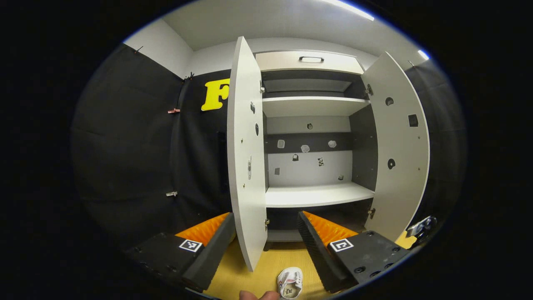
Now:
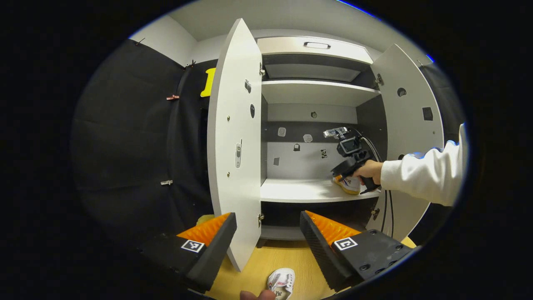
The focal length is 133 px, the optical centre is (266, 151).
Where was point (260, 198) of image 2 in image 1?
[266, 204]
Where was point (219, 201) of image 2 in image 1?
[239, 211]
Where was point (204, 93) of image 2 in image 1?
[205, 107]
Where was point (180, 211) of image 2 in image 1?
[185, 221]
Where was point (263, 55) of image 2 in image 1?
[262, 72]
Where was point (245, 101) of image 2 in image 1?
[251, 121]
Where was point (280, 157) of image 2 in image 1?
[280, 167]
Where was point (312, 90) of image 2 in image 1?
[307, 105]
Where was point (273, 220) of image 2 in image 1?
[279, 225]
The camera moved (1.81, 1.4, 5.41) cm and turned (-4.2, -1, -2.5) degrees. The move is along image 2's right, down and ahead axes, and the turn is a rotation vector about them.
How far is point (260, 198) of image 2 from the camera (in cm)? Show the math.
Same point in image 1: (266, 204)
Lens distortion: too large to triangulate
Depth by eye ~ 42.8 cm
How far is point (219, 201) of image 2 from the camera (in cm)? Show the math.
Same point in image 1: (239, 211)
Lens distortion: too large to triangulate
Depth by eye ~ 17.4 cm
